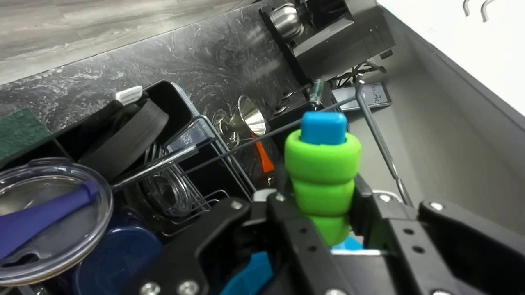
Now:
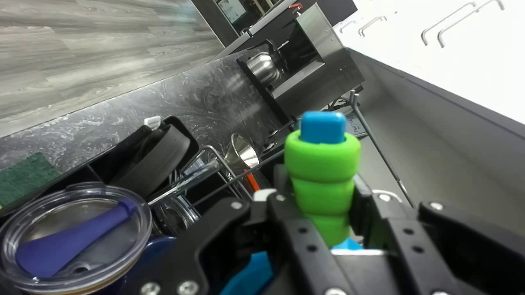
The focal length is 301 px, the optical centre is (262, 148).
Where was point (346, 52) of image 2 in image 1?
[379, 10]
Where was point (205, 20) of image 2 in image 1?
out of view
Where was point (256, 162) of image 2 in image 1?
[263, 128]
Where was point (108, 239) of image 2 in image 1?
[64, 224]
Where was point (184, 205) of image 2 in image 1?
[177, 172]
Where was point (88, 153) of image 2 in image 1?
[82, 109]
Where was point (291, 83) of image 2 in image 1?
[315, 41]
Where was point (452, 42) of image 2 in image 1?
[497, 16]
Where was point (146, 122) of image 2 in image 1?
[118, 96]
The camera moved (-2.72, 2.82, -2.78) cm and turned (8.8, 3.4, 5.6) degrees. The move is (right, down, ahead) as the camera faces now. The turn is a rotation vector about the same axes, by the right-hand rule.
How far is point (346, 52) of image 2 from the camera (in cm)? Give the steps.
Match in image 1: (379, 10)
Lens distortion: small
Corrected for the turn = (379, 10) rotated by (-8.8, -3.4, -5.6) degrees = (342, 56)
Parallax in x = 342 - 346 = -4 px, too small to triangulate
Depth by eye: about 135.9 cm
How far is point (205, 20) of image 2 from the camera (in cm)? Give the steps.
Match in image 1: out of view, so can't triangulate
Depth by eye: about 495.7 cm
